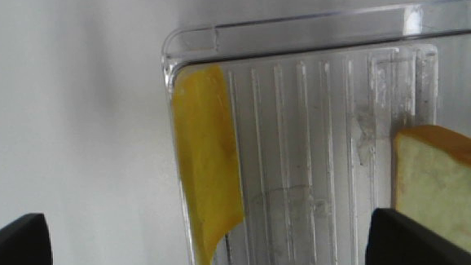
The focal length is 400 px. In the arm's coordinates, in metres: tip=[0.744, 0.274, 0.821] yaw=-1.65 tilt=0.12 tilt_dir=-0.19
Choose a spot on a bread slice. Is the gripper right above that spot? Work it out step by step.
Bread slice: at (432, 153)
Going straight down, the gripper lands at: (204, 173)
Error right in the picture ≈ 0.097 m
Error up in the picture ≈ 0.012 m
Picture right, in the arm's axes = (cos(yaw), sin(yaw)) = (cos(-1.65), sin(-1.65)) = (-0.079, -0.997)
Picture up, in the arm's axes = (-sin(yaw), cos(yaw)) = (0.997, -0.079)
Move = error right * picture right + error up * picture up = 0.097 * (-0.079, -0.997) + 0.012 * (0.997, -0.079) = (0.004, -0.098) m
Goal = tip + move = (0.744, 0.274) + (0.004, -0.098) = (0.748, 0.176) m
Distance to move = sqrt(0.004^2 + (-0.098)^2) = 0.098 m
Lined up (within 0.02 m)? 0.098 >= 0.02, so no
